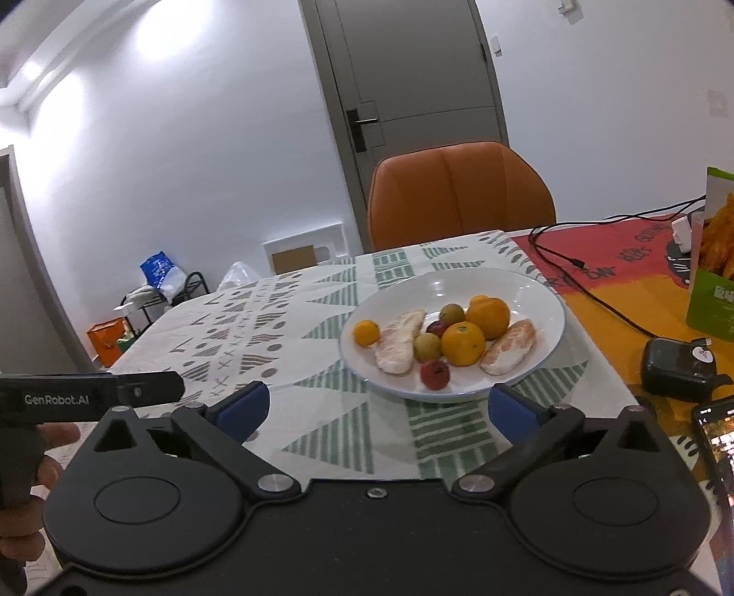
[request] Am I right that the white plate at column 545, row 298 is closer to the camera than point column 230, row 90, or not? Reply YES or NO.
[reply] YES.
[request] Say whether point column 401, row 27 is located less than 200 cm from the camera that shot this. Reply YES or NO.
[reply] YES.
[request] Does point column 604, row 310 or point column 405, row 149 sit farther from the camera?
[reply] point column 405, row 149
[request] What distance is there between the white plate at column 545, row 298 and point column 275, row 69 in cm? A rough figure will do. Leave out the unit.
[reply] 178
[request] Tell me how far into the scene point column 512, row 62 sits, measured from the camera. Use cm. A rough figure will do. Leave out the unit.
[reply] 118
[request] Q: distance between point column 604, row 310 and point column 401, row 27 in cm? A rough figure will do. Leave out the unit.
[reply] 173
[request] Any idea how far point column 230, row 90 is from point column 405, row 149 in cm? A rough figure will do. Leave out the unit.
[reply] 101
